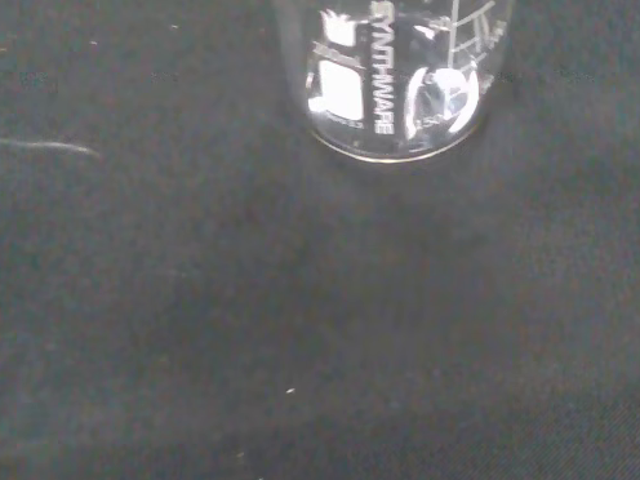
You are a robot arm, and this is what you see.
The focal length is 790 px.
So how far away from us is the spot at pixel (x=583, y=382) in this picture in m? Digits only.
0.194
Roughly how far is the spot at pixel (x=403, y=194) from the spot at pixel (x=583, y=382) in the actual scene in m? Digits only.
0.072
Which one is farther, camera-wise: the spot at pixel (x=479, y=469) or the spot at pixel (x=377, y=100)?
spot at pixel (x=377, y=100)
